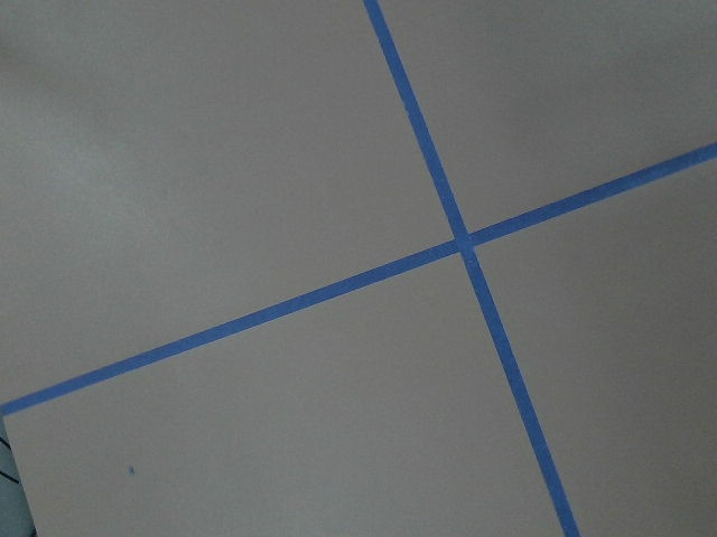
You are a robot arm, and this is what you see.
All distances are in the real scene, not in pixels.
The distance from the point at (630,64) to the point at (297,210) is 25.6 cm.
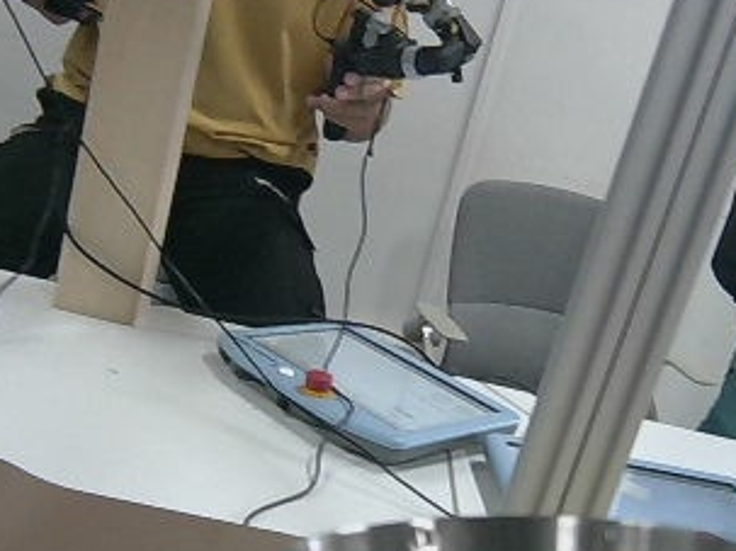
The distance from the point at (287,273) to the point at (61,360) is 44.0 cm.
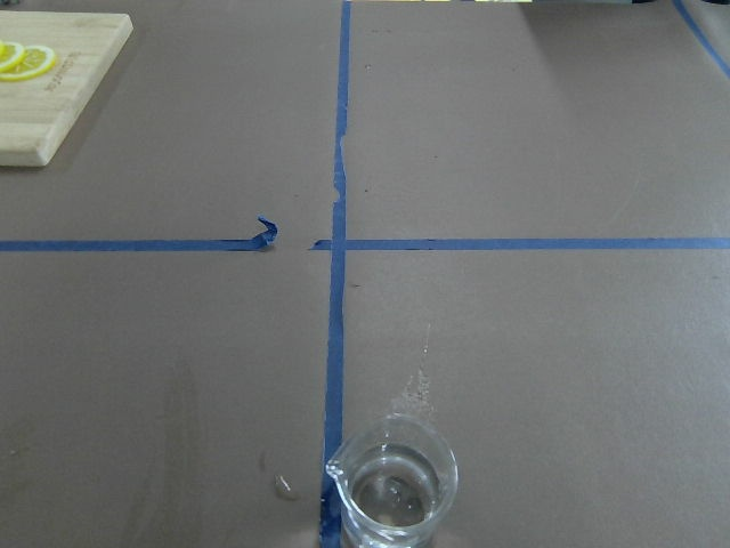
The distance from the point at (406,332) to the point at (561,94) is 32.4 cm.
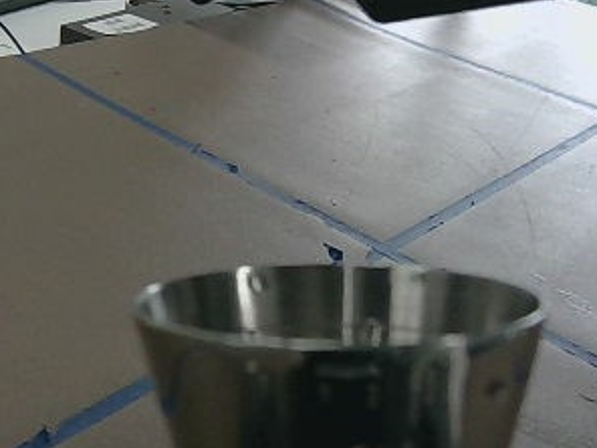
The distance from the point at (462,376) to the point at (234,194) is 52.5 cm.
